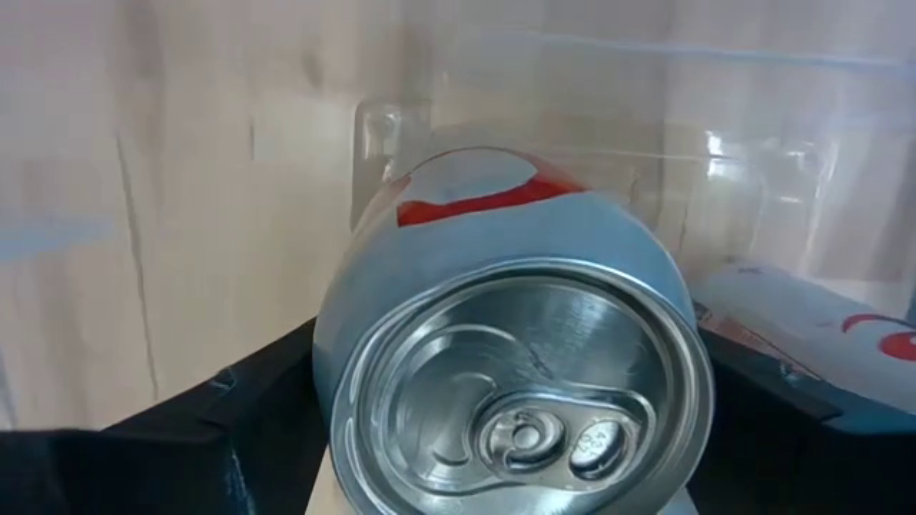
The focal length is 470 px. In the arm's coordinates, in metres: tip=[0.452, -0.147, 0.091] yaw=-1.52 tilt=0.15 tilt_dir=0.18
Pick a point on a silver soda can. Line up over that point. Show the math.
Silver soda can: at (513, 378)
Going straight down, the gripper lands at: (499, 335)
Error right in the image ~ 0.000 m
Error up in the image ~ 0.006 m (measured parallel to the ground, though from here the point appears below the landing spot)
Image right, in the arm's axes = (cos(yaw), sin(yaw)) = (cos(-1.52), sin(-1.52)) = (0.051, -0.999)
Image up, in the arm's axes = (-sin(yaw), cos(yaw)) = (0.999, 0.051)
Move = error right * image right + error up * image up = 0.000 * (0.051, -0.999) + 0.006 * (0.999, 0.051) = (0.006, 0.000) m
Goal = tip + move = (0.452, -0.147) + (0.006, 0.000) = (0.458, -0.147) m
Length of the move = sqrt(0.006**2 + 0.000**2) = 0.006 m
Lined up to begin with (within 0.02 m)? 0.006 < 0.02, so yes
